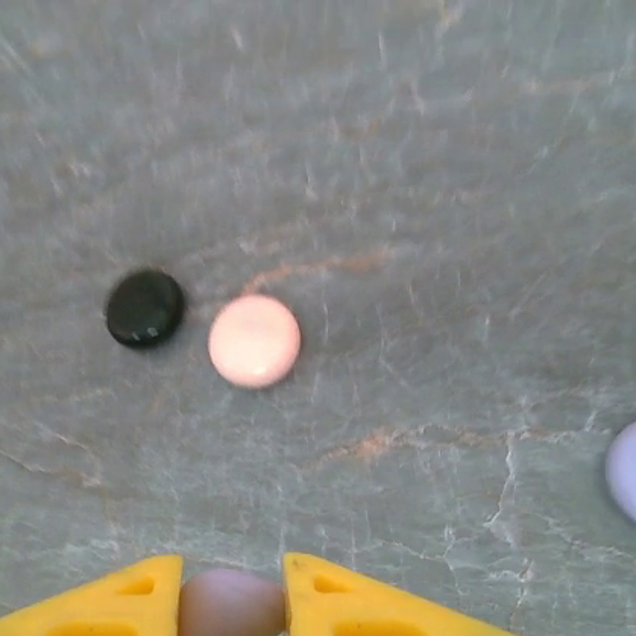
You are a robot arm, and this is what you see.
**Question:** Measure the width of the black round disc near [146, 304] from the image. Reply in plain English.
**Answer:** The breadth of the black round disc near [146, 304] is about 0.048 meters.

**Question:** Is the pink disc near [254, 337] small enough across to fit a 0.027 meters opening? Yes or no?
**Answer:** No.

**Question:** For this image, determine the depth of the pink disc near [254, 337]. Reply in plain English.
**Answer:** The scene depth at the pink disc near [254, 337] is 0.308 meters.

